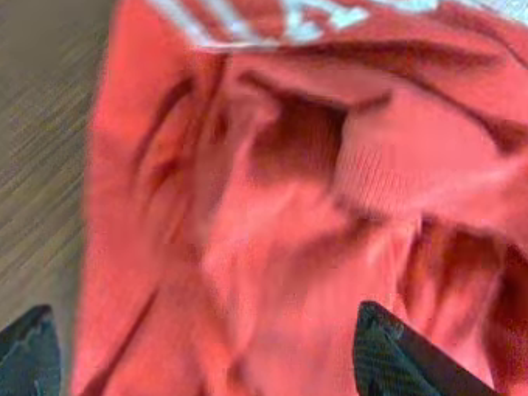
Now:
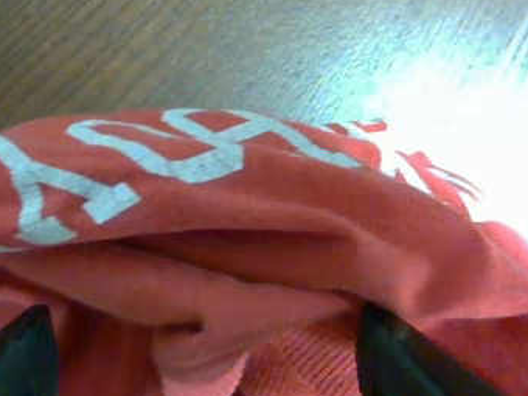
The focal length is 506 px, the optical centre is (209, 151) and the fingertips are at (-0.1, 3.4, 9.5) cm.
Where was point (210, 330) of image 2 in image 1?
[393, 106]
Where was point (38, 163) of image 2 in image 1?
out of view
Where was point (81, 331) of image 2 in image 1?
[286, 127]
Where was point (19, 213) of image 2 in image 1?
[288, 18]
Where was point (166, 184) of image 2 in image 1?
[386, 9]
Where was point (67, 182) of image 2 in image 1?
[321, 3]
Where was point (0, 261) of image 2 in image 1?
[254, 62]
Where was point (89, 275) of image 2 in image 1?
[317, 70]
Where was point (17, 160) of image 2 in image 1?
out of view
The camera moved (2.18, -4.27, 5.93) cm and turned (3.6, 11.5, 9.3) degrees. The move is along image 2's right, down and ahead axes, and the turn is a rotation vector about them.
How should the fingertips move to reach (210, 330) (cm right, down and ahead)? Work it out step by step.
Match in image 1: (393, 106)
Lens distortion: small
Without the rotation = (393, 106) rotated by (-3.6, -11.5, -9.3) degrees = (278, 120)
Shift in y = 120 - 330 = -210 px
Pixels from centre = 120 - 151 = -31 px
Depth = (focal length * move down - pixels from centre * move ahead) / shift = (506 * (-4.27) - (-31) * 5.93) / (-210) = (-2160.62 - (-183.83)) / (-210) = -1976.79 / (-210) = 9.4 cm
Right of the camera = (x - centre x) * depth / focal length = (210 - 209) * 9.4 / 506 = 0.0 cm
Down from the camera = (y - centre y) * depth / focal length = (330 - 151) * 9.4 / 506 = 3.3 cm
Offset = (right, down, depth) - fingertips = (0.0, 3.3, 9.4) - (-0.1, 3.4, 9.5) = (0.1, -0.1, -0.1) cm
Would the fingertips close on that exact spot? yes
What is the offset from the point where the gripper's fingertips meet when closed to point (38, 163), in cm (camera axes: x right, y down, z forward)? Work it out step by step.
Match in image 1: out of view, so can't triangulate
Estimated depth: about 9.1 cm
Right of the camera = (x - centre x) * depth / focal length = (38 - 209) * 9.1 / 506 = -3.1 cm
Down from the camera = (y - centre y) * depth / focal length = (163 - 151) * 9.1 / 506 = 0.2 cm
Offset = (right, down, depth) - fingertips = (-3.1, 0.2, 9.1) - (-0.1, 3.4, 9.5) = (-3.0, -3.2, -0.4) cm
Would the fingertips close on that exact spot? no
